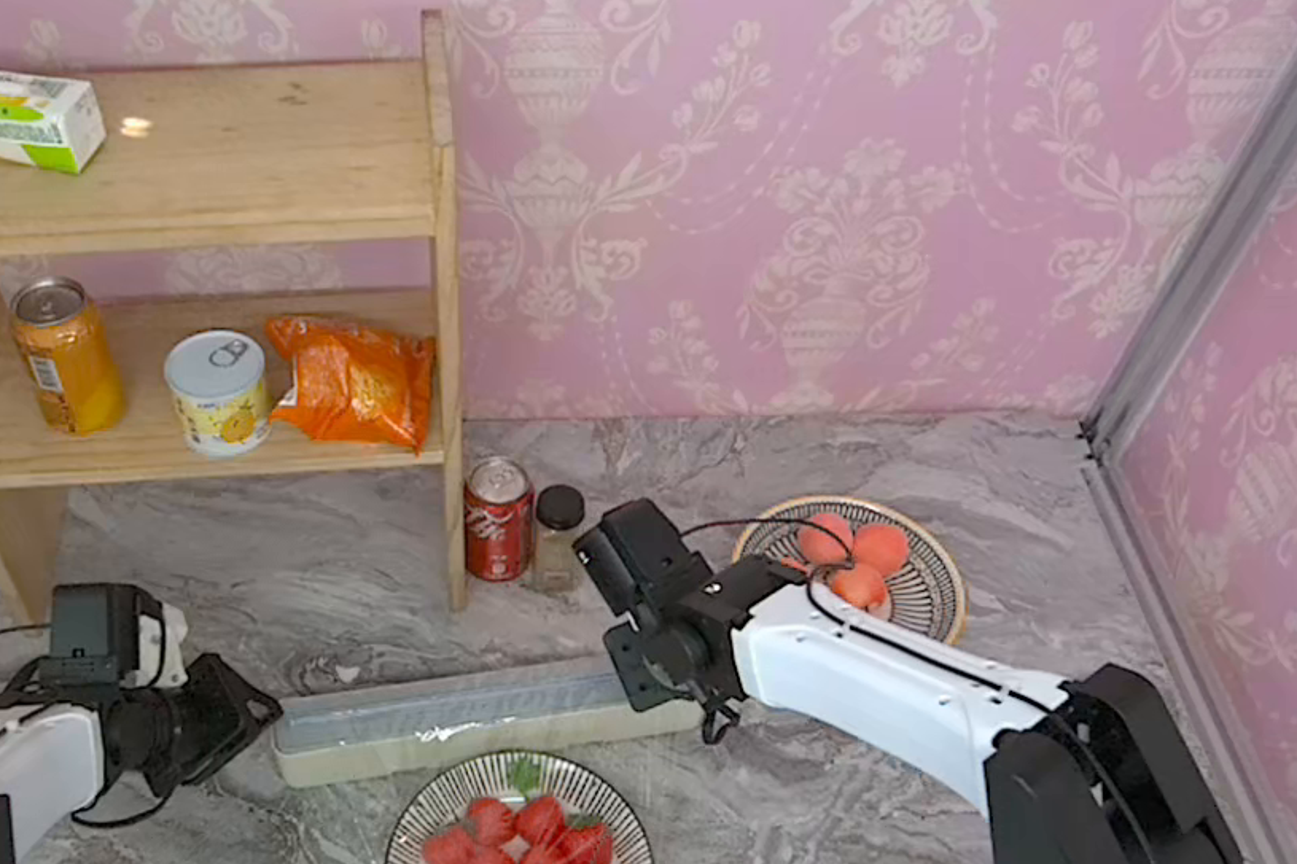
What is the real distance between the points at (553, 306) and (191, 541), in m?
0.418
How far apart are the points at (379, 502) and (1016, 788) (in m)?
0.760
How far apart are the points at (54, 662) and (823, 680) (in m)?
0.477
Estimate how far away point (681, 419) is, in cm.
124.4
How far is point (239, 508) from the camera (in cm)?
117.0
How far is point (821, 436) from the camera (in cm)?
122.8
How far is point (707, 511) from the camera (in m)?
1.163
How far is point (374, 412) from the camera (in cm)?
89.6
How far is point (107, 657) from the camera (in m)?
0.764
